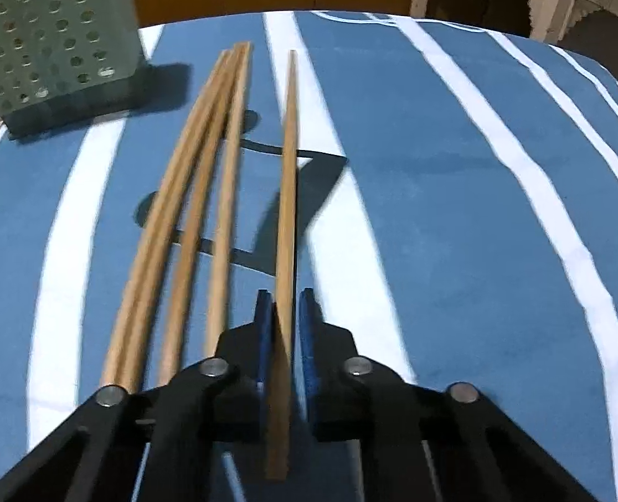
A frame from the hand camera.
As far as I can tell, the desk at pixel column 453, row 216 is 160 millimetres from the camera.
As far as I can tell, point column 573, row 230 is 159 millimetres from the camera.
As far as I can tell, point column 315, row 107 is 199 millimetres from the camera.
As far as I can tell, point column 294, row 172 is 167 millimetres from the camera.
As far as I can tell, point column 27, row 415 is 97 millimetres from the camera.
As far as I can tell, point column 493, row 17 is 1173 millimetres from the camera.
